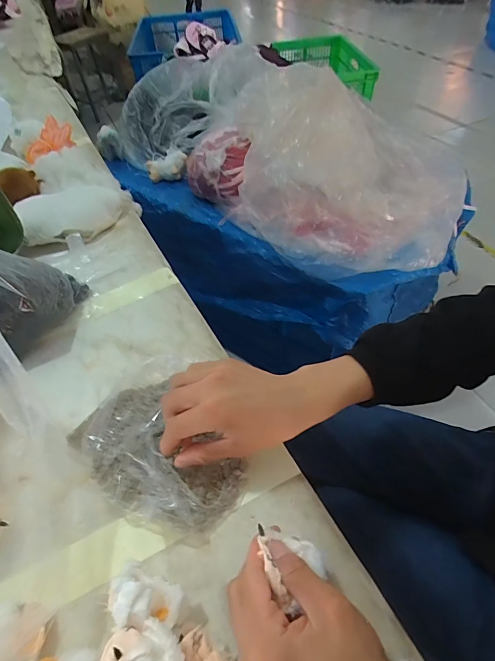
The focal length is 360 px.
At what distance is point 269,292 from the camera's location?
2.998 feet

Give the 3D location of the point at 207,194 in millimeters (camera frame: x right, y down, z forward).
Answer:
(-106, -360, 946)

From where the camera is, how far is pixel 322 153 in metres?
0.755

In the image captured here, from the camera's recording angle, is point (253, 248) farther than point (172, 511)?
Yes

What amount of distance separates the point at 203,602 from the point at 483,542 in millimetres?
306

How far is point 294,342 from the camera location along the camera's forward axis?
1020 mm

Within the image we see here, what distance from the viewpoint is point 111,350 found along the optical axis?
0.465 metres

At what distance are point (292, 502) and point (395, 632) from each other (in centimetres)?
11.5

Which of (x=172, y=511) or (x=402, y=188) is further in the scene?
(x=402, y=188)

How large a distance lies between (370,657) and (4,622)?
0.855ft

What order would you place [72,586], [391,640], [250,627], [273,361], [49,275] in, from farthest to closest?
[273,361]
[49,275]
[72,586]
[391,640]
[250,627]

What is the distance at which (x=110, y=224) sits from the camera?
2.043ft

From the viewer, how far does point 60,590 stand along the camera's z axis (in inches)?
11.84

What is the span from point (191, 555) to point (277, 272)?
0.639 meters

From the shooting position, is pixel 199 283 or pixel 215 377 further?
pixel 199 283

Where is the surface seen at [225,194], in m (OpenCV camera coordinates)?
(-0.055, -0.346, 0.915)

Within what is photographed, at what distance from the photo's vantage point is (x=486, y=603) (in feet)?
1.192

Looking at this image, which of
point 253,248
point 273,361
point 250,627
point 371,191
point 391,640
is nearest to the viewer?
point 250,627

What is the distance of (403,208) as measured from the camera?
0.790 metres

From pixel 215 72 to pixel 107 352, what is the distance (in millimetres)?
993

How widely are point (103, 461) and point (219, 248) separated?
0.677 m

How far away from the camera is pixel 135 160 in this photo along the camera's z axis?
3.779 ft

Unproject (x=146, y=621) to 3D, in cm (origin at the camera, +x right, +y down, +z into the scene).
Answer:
(-7.0, 20.0, 24.6)
